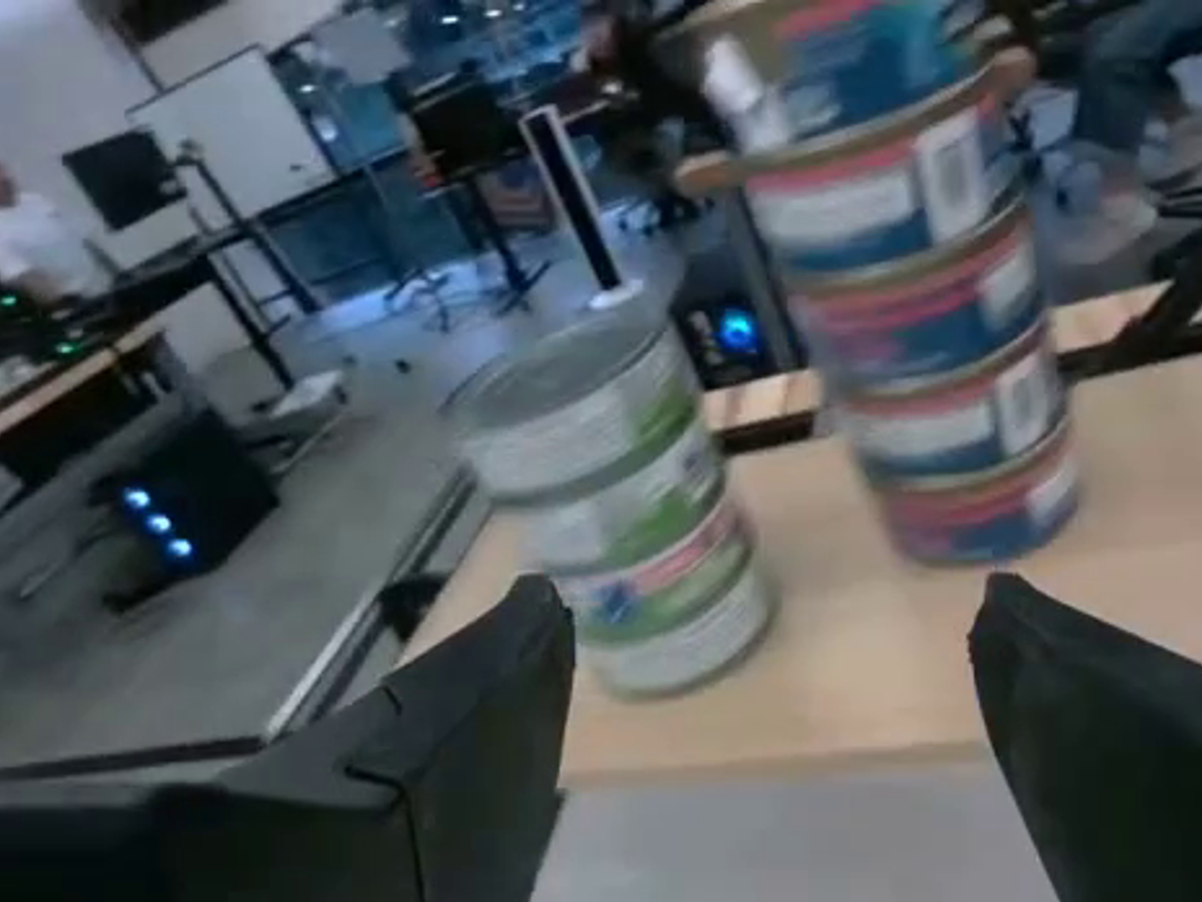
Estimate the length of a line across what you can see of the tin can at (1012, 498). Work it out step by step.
Real size ≈ 6.9 cm
Endpoints: (895, 539), (1076, 477)
Apparent size = sqrt((1076 - 895)^2 + (539 - 477)^2) = 191 px
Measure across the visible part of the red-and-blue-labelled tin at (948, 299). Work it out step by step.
Real size ≈ 7.5 cm
Endpoints: (811, 346), (1034, 270)
Apparent size = sqrt((1034 - 811)^2 + (346 - 270)^2) = 236 px
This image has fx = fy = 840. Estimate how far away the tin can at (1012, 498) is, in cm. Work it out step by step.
Depth = focal length * real size / apparent size = 840 * 6.9 / 191 = 30.3 cm
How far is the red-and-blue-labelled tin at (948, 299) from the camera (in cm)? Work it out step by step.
Depth = focal length * real size / apparent size = 840 * 7.5 / 236 = 26.7 cm
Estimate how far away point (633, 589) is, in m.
0.286
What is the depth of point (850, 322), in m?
0.271
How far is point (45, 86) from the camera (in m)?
3.633
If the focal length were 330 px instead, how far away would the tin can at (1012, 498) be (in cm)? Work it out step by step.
Depth = focal length * real size / apparent size = 330 * 6.9 / 191 = 11.9 cm
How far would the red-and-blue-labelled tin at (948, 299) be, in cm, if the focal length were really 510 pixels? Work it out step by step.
Depth = focal length * real size / apparent size = 510 * 7.5 / 236 = 16.2 cm
